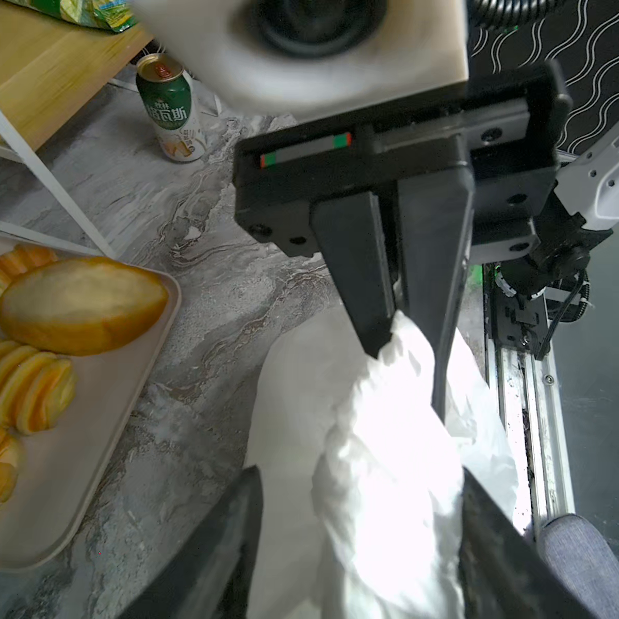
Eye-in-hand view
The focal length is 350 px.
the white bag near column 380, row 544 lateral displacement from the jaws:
Right 0.006 m.
